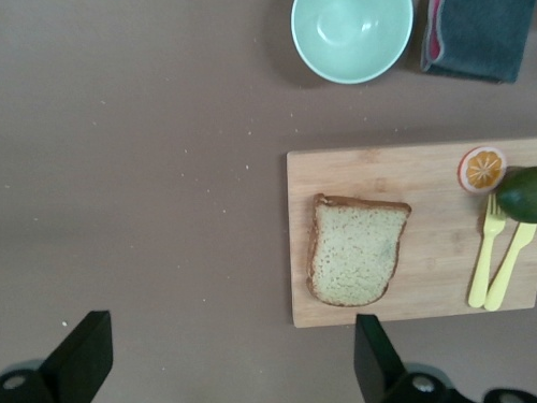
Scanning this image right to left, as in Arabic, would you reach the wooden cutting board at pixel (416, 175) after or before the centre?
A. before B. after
A
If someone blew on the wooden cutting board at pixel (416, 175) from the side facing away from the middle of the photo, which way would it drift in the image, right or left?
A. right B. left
B
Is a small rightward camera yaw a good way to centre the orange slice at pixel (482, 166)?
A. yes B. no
A
